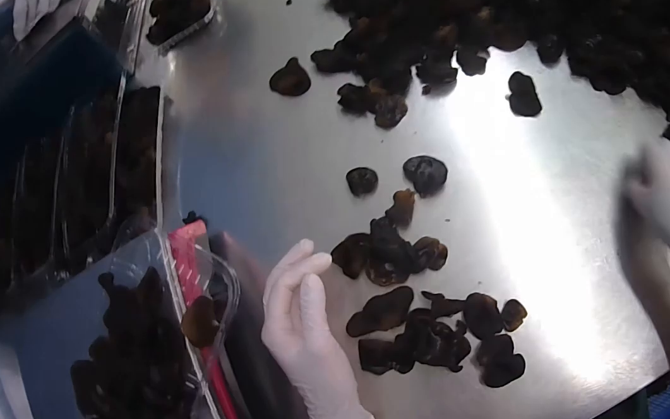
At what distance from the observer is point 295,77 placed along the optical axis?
0.42 metres

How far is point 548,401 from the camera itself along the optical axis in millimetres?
281

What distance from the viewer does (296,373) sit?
0.890 ft

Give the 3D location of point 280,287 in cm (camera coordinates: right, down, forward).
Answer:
(-4.2, 5.7, 28.6)

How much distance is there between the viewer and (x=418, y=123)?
0.38 metres

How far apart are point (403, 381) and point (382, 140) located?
0.770ft

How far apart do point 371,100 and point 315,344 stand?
24.1 cm

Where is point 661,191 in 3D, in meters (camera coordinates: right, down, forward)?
(0.277, -0.018, 0.247)

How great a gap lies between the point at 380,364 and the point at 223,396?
0.14 meters

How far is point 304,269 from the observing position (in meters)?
0.29

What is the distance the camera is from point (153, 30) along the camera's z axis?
518 millimetres

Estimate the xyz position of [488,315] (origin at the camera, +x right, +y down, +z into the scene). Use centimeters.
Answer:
(12.8, 9.2, 30.4)

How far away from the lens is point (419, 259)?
0.33 m

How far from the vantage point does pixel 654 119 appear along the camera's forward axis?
0.32 metres

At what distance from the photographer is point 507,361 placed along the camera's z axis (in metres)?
0.29
